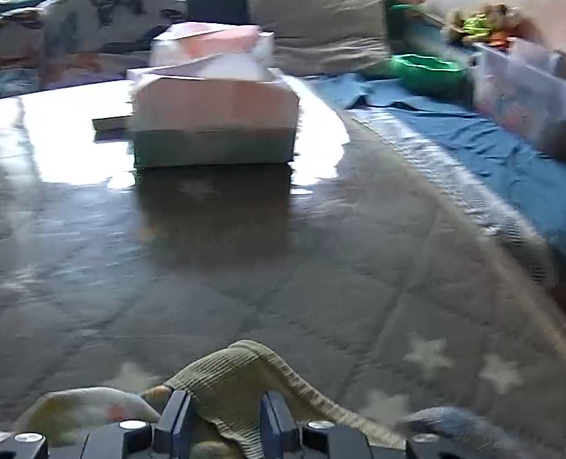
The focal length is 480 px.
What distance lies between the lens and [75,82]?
1.553 m

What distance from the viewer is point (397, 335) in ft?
0.697

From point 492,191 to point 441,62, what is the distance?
2.895 ft

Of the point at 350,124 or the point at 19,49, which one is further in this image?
the point at 19,49

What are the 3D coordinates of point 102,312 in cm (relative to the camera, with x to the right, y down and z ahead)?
(-8.3, 3.7, 20.7)

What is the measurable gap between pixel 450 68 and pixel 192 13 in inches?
40.52

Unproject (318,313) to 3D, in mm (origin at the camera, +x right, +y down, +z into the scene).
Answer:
(17, 39, 220)

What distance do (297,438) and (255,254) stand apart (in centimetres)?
16.3

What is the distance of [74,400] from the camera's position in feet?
0.437

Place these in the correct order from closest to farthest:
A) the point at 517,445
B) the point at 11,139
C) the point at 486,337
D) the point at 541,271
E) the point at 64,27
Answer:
the point at 517,445, the point at 486,337, the point at 11,139, the point at 541,271, the point at 64,27

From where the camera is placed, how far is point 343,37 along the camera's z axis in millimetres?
1878

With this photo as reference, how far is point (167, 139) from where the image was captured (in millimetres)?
313

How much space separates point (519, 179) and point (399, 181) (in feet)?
3.118

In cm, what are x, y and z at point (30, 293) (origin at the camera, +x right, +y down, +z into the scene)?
(-12.5, 3.0, 21.2)

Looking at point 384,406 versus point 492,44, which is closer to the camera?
point 384,406

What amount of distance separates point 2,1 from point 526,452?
2.105m

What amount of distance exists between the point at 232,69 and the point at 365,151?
0.424 feet

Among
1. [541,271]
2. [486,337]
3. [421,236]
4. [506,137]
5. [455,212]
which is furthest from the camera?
[506,137]

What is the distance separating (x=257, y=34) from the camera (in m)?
0.483

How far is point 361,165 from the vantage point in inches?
14.33

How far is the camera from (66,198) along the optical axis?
29.1 centimetres

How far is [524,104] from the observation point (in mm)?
1359
